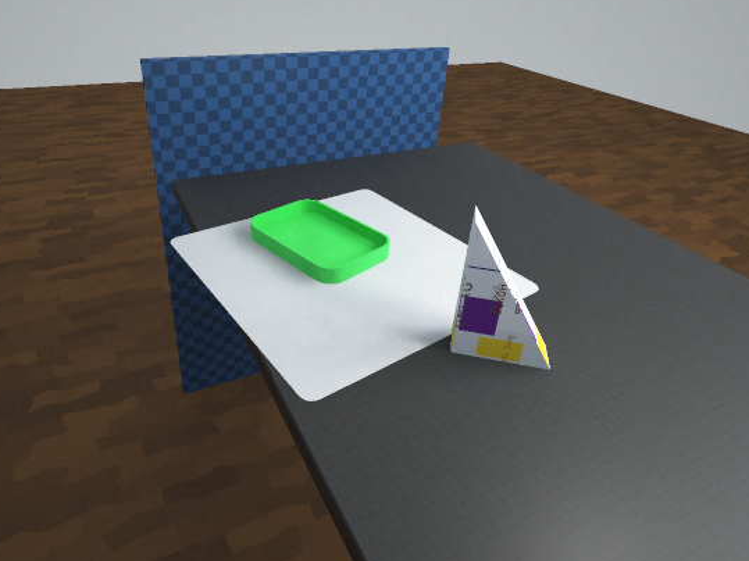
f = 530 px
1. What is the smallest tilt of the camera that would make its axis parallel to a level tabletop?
33°.
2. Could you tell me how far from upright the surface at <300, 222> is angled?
90°.
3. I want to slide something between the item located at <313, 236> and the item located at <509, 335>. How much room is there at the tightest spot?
16.9 cm.
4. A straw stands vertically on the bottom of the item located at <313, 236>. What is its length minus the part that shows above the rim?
2.2 cm.
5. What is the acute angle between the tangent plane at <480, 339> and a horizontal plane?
90°.
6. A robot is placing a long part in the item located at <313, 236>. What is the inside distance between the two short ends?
20.2 cm.
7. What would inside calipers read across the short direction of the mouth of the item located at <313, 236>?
13.9 cm.
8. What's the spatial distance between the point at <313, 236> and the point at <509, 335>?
37.2 cm.
